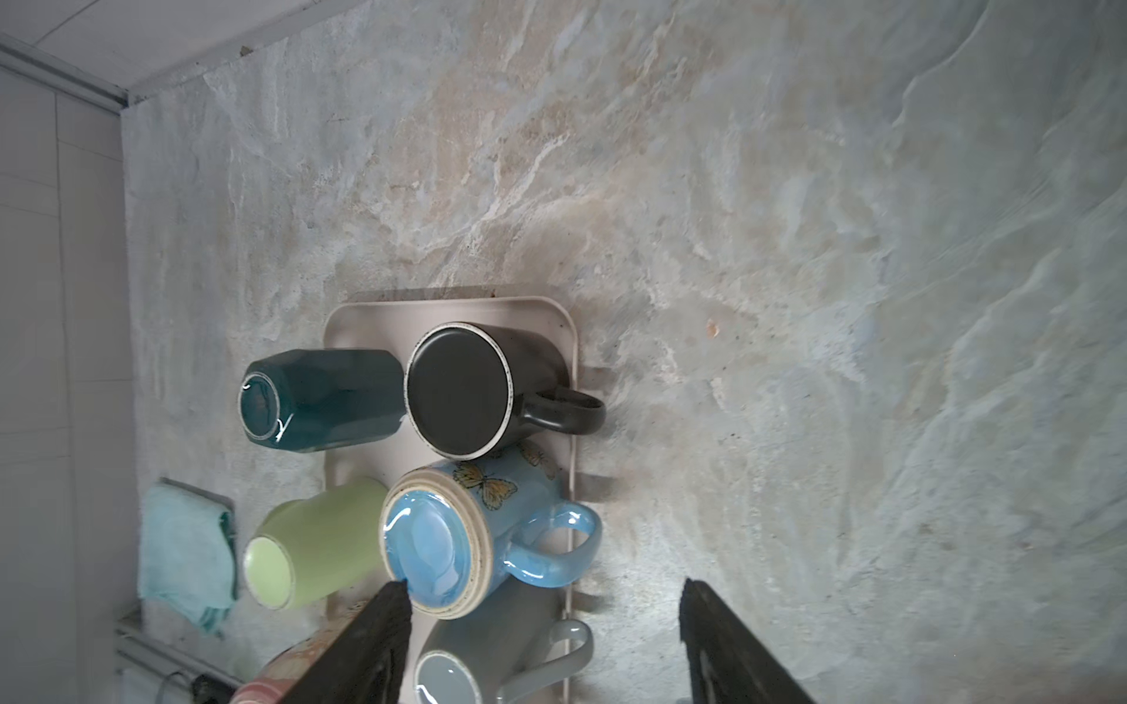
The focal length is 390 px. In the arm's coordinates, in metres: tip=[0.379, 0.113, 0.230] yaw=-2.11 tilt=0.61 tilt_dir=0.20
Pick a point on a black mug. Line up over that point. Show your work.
Black mug: pixel (487, 382)
Going straight down, the gripper lands at: (664, 442)
Error right in the picture ~ -0.089 m
Error up in the picture ~ 0.045 m
Picture right, in the arm's axes = (cos(yaw), sin(yaw)) = (cos(-2.11), sin(-2.11)) = (-0.513, -0.858)
Picture up, in the arm's axes = (-sin(yaw), cos(yaw)) = (0.858, -0.513)
Move = error right * picture right + error up * picture up = -0.089 * (-0.513, -0.858) + 0.045 * (0.858, -0.513) = (0.084, 0.053) m
New position = tip + move = (0.379, 0.113) + (0.084, 0.053) = (0.463, 0.166) m
Distance to move = sqrt(0.084**2 + 0.053**2) = 0.099 m
Lined up before moving (within 0.02 m)? 0.099 >= 0.02, so no
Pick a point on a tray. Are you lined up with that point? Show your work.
Tray: pixel (389, 326)
Going straight down, the gripper lands at: (664, 442)
Error right in the picture ~ -0.255 m
Error up in the picture ~ 0.091 m
Picture right, in the arm's axes = (cos(yaw), sin(yaw)) = (cos(-2.11), sin(-2.11)) = (-0.513, -0.858)
Picture up, in the arm's axes = (-sin(yaw), cos(yaw)) = (0.858, -0.513)
Move = error right * picture right + error up * picture up = -0.255 * (-0.513, -0.858) + 0.091 * (0.858, -0.513) = (0.209, 0.172) m
New position = tip + move = (0.379, 0.113) + (0.209, 0.172) = (0.588, 0.285) m
Distance to move = sqrt(0.209**2 + 0.172**2) = 0.271 m
Lined up (within 0.02 m)? 0.271 >= 0.02, so no
